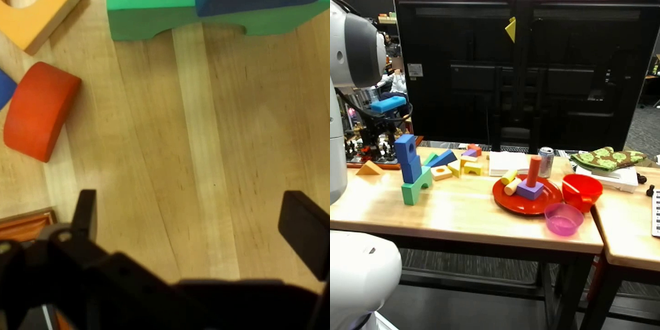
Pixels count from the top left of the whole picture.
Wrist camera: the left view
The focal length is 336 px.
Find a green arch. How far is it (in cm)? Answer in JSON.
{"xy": [150, 23], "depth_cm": 24.2}
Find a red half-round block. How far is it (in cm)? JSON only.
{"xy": [39, 110], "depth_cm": 25.7}
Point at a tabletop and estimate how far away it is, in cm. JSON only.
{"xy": [154, 160], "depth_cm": 30.1}
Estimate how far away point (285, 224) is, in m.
0.16
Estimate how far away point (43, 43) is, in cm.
28.9
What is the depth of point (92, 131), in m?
0.30
